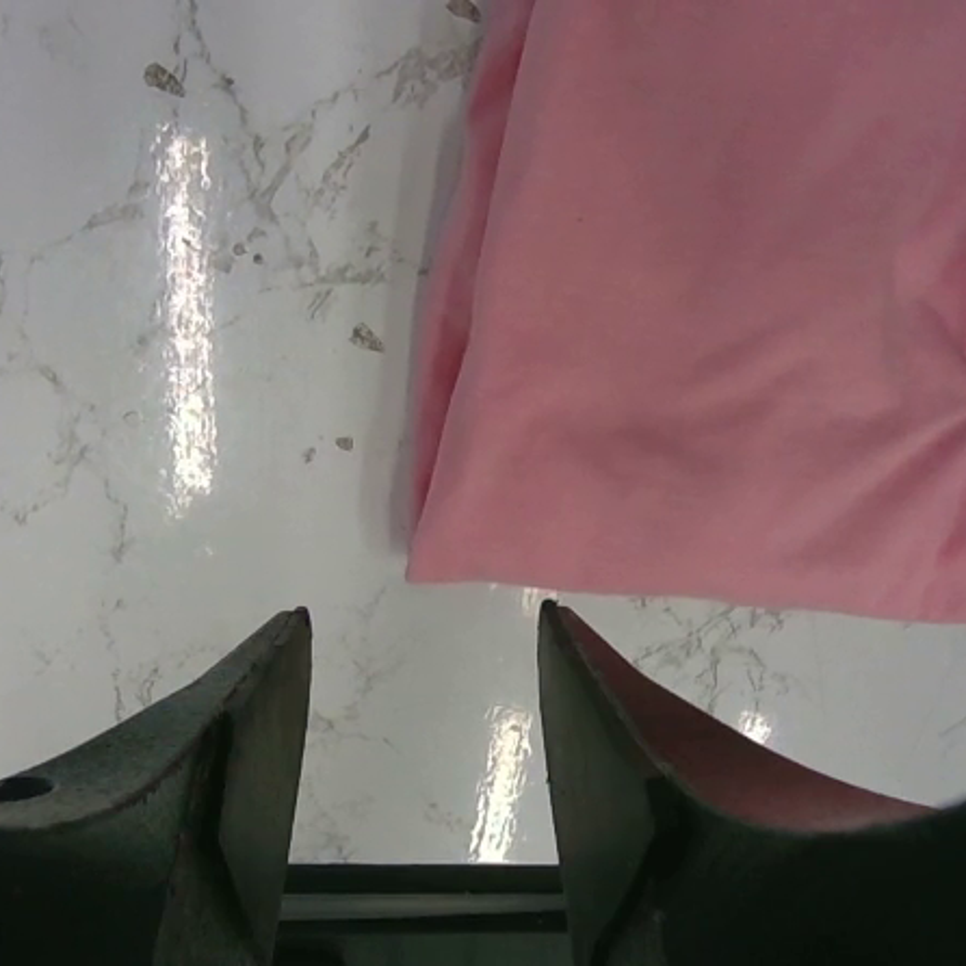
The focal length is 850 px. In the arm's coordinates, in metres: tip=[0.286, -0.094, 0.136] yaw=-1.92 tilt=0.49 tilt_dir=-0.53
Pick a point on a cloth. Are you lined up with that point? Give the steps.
Cloth: at (756, 247)
Spot straight below the gripper: (386, 424)
Error right in the picture ≈ 0.103 m
Error up in the picture ≈ 0.053 m
Picture right, in the arm's axes = (cos(yaw), sin(yaw)) = (cos(-1.92), sin(-1.92)) = (-0.342, -0.940)
Picture up, in the arm's axes = (-sin(yaw), cos(yaw)) = (0.940, -0.342)
Move = error right * picture right + error up * picture up = 0.103 * (-0.342, -0.940) + 0.053 * (0.940, -0.342) = (0.015, -0.115) m
New position = tip + move = (0.286, -0.094) + (0.015, -0.115) = (0.301, -0.209) m
Length of the move = sqrt(0.015^2 + (-0.115)^2) = 0.116 m
Lined up (within 0.02 m)? 0.116 >= 0.02, so no
